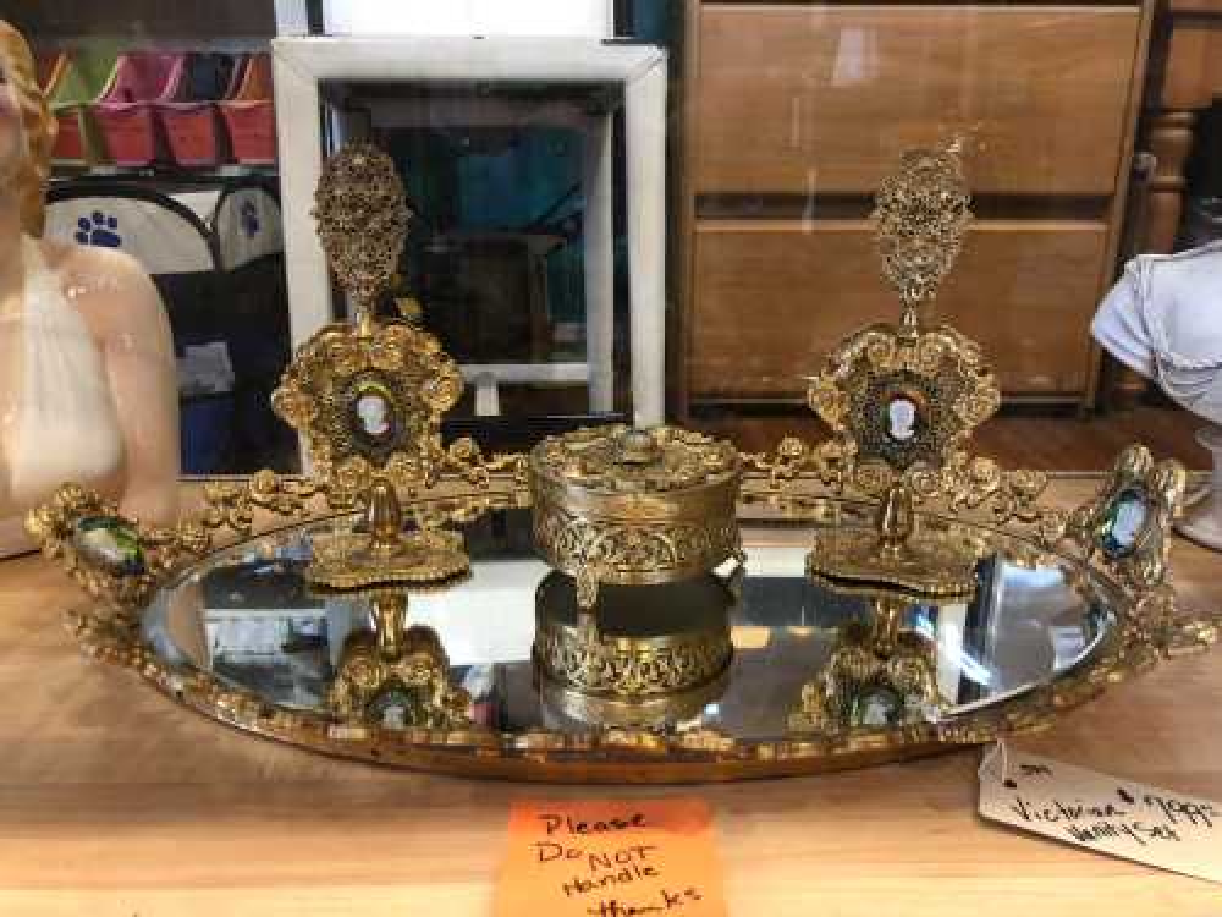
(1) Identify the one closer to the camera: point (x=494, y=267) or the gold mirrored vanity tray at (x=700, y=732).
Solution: Going with the gold mirrored vanity tray at (x=700, y=732).
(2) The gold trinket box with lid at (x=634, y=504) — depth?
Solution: It's 73.2 centimeters away.
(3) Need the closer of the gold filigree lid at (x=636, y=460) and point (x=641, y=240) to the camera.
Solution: The gold filigree lid at (x=636, y=460), I think.
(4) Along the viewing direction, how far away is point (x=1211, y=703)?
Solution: It's roughly 75.7 centimeters from the lens.
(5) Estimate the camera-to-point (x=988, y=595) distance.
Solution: About 81.1 centimeters.
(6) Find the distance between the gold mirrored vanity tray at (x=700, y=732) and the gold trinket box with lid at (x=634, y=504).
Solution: 9.8 centimeters or so.
